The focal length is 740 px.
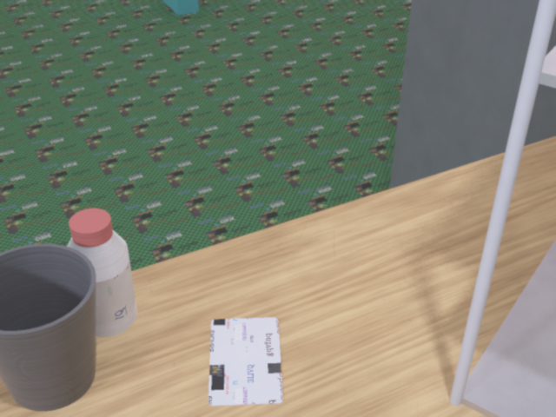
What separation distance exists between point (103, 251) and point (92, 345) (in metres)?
0.069

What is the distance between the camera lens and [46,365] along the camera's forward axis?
490 mm

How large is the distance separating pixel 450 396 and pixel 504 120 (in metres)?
1.126

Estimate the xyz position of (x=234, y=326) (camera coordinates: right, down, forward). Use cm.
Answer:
(-3.5, 9.4, 59.3)

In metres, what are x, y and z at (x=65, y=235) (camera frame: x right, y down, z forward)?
(-0.602, 0.078, 2.096)

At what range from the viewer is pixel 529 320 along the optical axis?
1.945ft

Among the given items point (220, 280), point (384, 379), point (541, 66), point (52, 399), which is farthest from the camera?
point (220, 280)

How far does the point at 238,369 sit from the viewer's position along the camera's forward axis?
557mm

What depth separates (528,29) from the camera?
142.3 cm

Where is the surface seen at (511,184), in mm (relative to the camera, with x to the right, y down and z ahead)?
(131, -13, 416)

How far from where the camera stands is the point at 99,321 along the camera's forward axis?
0.574m

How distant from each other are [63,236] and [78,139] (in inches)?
20.81

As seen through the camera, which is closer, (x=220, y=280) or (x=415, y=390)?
(x=415, y=390)

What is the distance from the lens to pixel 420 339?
584mm

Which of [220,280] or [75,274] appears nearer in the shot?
[75,274]

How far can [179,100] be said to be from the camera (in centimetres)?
273.5

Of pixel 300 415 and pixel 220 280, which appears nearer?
pixel 300 415

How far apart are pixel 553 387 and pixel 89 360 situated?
1.102ft

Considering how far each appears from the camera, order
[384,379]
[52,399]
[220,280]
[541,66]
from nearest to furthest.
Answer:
1. [541,66]
2. [52,399]
3. [384,379]
4. [220,280]

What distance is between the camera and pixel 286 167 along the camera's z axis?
2383 mm

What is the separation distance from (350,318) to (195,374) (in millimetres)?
135

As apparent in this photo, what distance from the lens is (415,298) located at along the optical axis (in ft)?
2.038

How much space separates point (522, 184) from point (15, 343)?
1.700 feet
